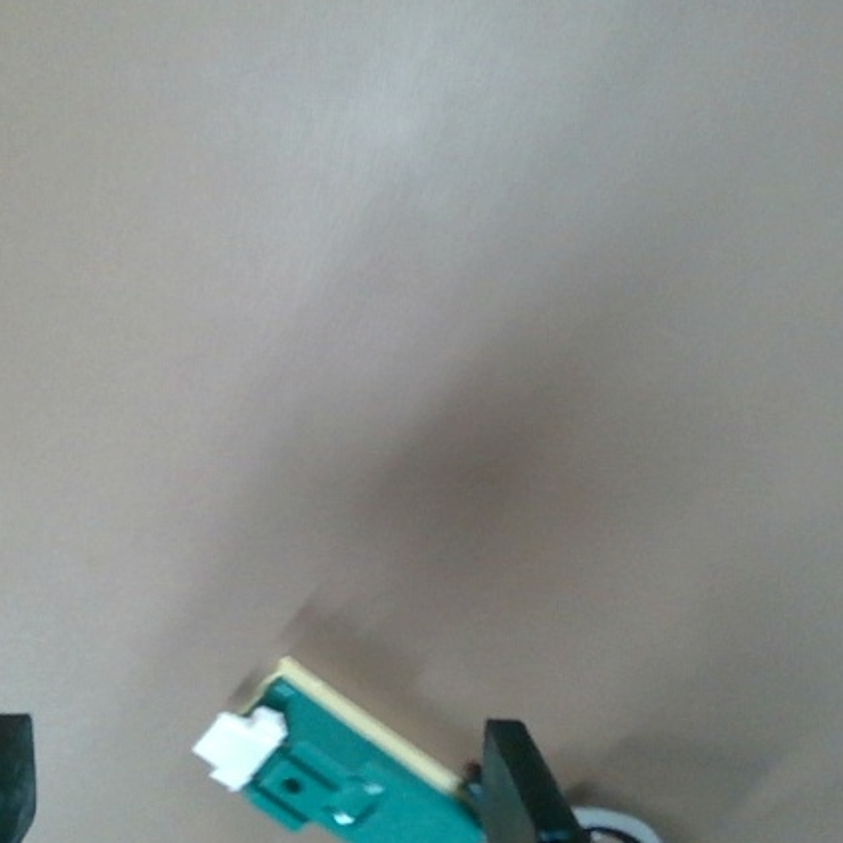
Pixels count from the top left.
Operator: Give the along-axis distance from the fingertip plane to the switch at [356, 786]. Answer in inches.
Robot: About 6.3 inches.
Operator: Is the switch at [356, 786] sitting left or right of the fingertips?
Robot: The switch at [356, 786]? right.
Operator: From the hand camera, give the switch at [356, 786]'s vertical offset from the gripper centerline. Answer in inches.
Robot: Offset is 4.0 inches down.
